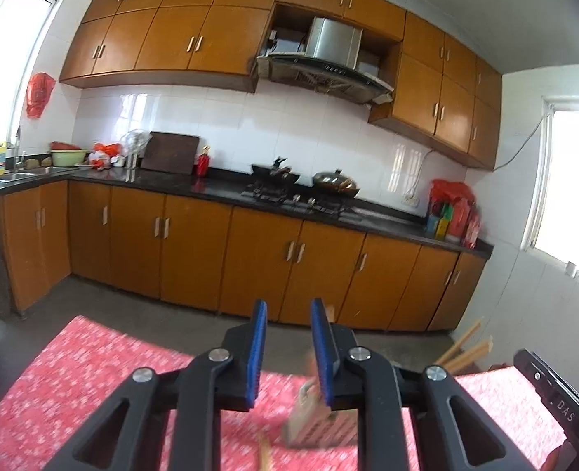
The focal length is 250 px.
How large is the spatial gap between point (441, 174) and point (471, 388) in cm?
200.7

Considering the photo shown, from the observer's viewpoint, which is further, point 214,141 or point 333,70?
point 214,141

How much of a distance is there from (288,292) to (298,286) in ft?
0.226

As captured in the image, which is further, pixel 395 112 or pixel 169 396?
pixel 395 112

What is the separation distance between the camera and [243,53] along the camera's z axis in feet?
4.047

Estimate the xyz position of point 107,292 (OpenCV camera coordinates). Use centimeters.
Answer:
(-121.6, 37.0, 134.8)

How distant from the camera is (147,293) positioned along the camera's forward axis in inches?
55.14

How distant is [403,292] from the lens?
61.56 inches

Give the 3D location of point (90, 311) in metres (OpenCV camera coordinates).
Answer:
(-1.185, 0.440, 1.117)

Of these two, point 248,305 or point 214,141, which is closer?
point 248,305

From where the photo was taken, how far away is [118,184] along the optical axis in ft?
3.909

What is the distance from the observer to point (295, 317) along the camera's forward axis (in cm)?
154.5

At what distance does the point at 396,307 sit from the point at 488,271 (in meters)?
0.873

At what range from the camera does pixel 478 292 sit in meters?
1.597

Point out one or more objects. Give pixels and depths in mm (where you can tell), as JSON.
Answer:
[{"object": "slatted wooden utensil holder", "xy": [311, 424], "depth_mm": 246}, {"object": "red flowered tablecloth", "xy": [84, 389]}]

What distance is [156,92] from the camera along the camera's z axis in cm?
155.9

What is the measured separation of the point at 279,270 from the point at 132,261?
2.957ft

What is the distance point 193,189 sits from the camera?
1.314 m
